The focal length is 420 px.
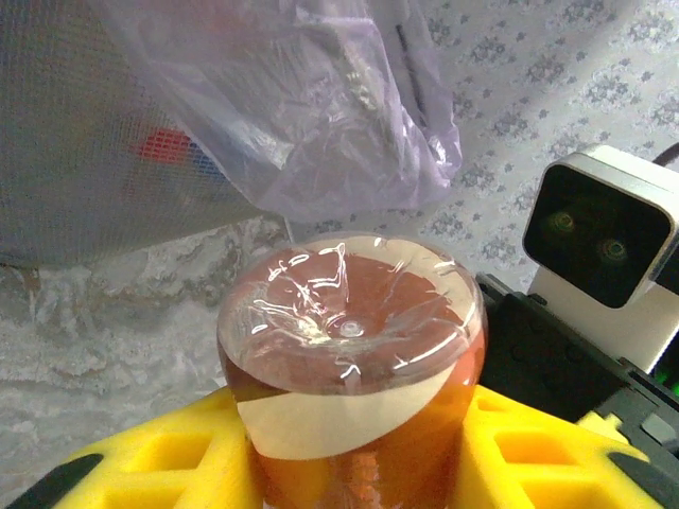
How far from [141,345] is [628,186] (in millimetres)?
367

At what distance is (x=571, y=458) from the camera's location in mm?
61

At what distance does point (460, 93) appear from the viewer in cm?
63.0

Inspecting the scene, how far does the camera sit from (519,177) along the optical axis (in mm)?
617

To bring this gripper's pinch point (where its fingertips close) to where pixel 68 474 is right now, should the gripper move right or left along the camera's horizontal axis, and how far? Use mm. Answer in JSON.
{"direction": "left", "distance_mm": 40}

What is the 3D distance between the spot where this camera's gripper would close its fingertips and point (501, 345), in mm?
104

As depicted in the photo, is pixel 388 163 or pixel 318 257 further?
pixel 388 163

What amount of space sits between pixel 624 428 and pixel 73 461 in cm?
14.2

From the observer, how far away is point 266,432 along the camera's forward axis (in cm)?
6.6

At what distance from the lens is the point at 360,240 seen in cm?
9.4

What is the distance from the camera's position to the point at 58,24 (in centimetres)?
16.4

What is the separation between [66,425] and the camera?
0.946 feet

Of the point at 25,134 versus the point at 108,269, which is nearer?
the point at 25,134

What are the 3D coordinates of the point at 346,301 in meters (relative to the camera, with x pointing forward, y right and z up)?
(0.083, 0.000, -0.009)

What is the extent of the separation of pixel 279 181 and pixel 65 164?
14.2 cm

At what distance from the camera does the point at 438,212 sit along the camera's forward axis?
663mm

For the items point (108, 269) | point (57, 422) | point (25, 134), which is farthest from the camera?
point (108, 269)

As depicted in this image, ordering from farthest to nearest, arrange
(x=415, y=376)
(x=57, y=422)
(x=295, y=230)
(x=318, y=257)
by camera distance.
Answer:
(x=295, y=230) → (x=57, y=422) → (x=318, y=257) → (x=415, y=376)

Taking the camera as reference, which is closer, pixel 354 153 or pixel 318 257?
pixel 318 257

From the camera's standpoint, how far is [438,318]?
7.4cm

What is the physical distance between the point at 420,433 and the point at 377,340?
0.64 inches

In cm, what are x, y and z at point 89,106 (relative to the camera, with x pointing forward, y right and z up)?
(18.1, -11.2, 6.5)

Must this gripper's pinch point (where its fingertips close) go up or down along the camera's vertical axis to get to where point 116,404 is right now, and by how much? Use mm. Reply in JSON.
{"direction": "down", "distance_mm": 83}

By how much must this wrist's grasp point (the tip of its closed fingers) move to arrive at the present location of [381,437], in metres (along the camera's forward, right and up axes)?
(-0.029, 0.004, 0.007)

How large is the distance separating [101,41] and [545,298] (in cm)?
20.9

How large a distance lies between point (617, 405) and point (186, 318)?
1.236 ft

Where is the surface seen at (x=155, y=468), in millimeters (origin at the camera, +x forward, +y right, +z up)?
(67, -31, -35)
